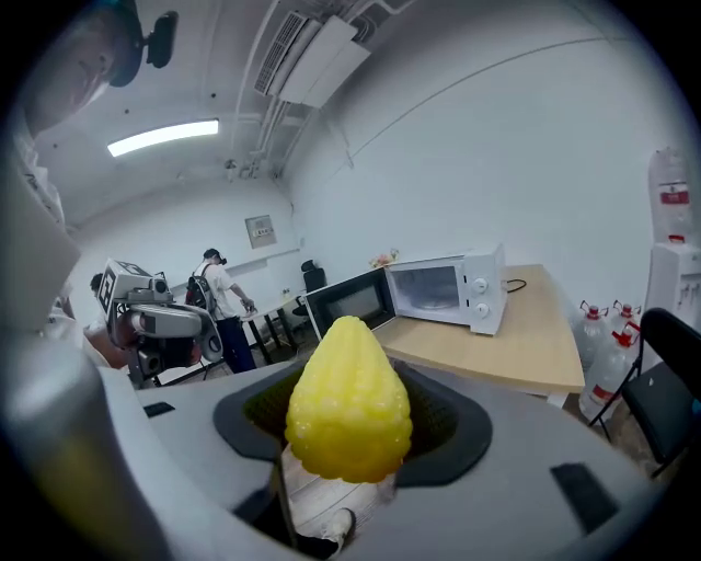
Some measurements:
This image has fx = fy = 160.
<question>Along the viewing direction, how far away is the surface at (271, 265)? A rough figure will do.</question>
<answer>Looks like 2.8 meters.</answer>
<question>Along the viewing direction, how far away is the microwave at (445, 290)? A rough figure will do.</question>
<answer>Looks like 0.7 meters.</answer>
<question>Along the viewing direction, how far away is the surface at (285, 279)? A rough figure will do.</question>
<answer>Looks like 3.0 meters.</answer>
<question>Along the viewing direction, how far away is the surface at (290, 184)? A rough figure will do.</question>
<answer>Looks like 2.7 meters.</answer>
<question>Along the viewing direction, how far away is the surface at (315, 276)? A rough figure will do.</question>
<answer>Looks like 2.9 meters.</answer>
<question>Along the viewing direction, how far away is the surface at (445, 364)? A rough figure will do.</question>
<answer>Looks like 0.4 meters.</answer>
